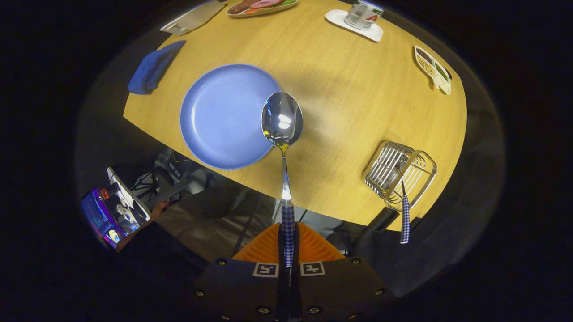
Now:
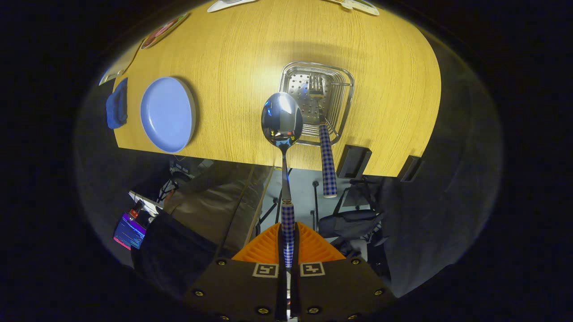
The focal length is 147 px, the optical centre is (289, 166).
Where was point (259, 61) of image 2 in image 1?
[366, 118]
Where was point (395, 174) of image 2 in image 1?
[400, 229]
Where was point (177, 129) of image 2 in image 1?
[232, 141]
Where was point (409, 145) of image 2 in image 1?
[418, 209]
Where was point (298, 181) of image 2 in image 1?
hidden
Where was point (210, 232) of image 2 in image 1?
hidden
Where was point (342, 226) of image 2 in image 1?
hidden
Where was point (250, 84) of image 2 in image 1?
[349, 136]
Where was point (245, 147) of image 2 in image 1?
[309, 191]
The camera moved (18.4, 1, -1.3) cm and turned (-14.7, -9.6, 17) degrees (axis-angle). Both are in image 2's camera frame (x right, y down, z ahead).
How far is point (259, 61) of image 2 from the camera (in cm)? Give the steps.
Match in image 1: (366, 118)
Lens distortion: too large to triangulate
Depth ~ 18.5 cm
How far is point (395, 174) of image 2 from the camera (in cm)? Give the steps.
Match in image 1: (400, 229)
Lens distortion: too large to triangulate
Depth ~ 30.6 cm
